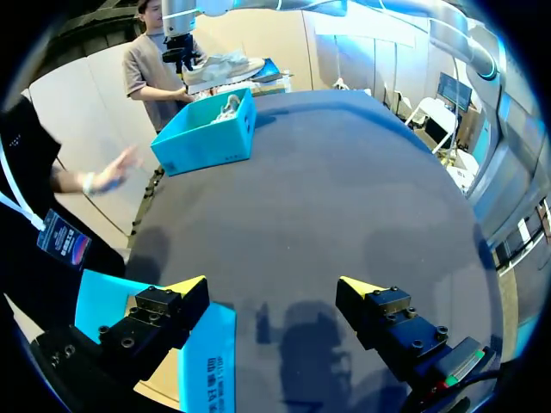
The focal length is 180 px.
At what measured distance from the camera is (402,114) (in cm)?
140.2

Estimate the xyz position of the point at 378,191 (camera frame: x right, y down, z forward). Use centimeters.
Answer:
(24.6, -4.5, 37.8)

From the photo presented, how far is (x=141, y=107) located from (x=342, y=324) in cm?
261.3

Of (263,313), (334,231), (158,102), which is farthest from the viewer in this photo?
(158,102)

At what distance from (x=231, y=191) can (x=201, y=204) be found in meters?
0.083

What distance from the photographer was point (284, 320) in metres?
0.254

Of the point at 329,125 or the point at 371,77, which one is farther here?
the point at 371,77

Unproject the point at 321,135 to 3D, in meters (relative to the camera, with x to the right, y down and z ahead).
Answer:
(0.157, -0.247, 0.549)

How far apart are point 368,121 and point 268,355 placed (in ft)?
2.563

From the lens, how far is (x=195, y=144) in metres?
0.465

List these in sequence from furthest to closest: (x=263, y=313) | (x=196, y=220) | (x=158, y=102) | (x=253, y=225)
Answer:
(x=158, y=102) → (x=196, y=220) → (x=253, y=225) → (x=263, y=313)

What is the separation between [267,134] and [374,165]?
372 millimetres

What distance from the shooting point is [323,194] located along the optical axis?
39.9cm

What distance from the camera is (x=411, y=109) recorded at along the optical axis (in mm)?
1259

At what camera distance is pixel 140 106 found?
1506mm

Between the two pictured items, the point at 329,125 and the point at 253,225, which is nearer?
the point at 253,225

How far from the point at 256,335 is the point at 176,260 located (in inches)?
9.22

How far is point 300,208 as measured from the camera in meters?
0.384

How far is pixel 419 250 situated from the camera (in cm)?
27.2

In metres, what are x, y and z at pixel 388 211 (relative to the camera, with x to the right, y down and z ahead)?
(0.250, 0.001, 0.341)

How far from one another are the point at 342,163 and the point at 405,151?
24.8 centimetres

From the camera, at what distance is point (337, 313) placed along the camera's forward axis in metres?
0.246

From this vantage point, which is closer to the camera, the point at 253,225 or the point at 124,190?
the point at 253,225
